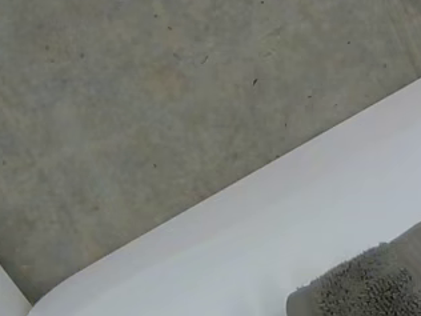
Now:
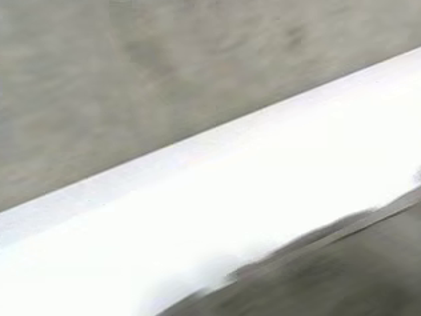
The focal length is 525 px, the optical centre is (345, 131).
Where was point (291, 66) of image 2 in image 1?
out of view
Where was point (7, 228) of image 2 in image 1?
[346, 139]
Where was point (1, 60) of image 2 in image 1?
[314, 13]
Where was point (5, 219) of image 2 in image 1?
[336, 134]
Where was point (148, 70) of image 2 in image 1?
[415, 7]
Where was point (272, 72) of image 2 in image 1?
out of view
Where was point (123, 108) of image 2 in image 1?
[400, 41]
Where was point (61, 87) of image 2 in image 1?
[356, 29]
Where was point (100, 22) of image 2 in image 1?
out of view
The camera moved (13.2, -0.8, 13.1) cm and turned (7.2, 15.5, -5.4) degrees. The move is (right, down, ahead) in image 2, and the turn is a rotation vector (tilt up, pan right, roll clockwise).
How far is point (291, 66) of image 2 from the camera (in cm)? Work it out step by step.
In image 1: out of view, so can't triangulate
Depth ≈ 67.3 cm
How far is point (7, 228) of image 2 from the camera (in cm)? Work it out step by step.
In image 1: (346, 139)
Lens distortion: small
Without the rotation = (346, 139) rotated by (-7.2, -15.5, 5.4) degrees = (196, 200)
Shift in x = 196 - 7 = 189 px
Pixels from centre = 196 - 345 = -149 px
Depth = (focal length · move right - pixels from centre · move ahead) / shift = (525 · 13.2 - (-149) · 13.1) / 189 = (6930 - (-1951.9)) / 189 = 8881.9 / 189 = 47.0 cm
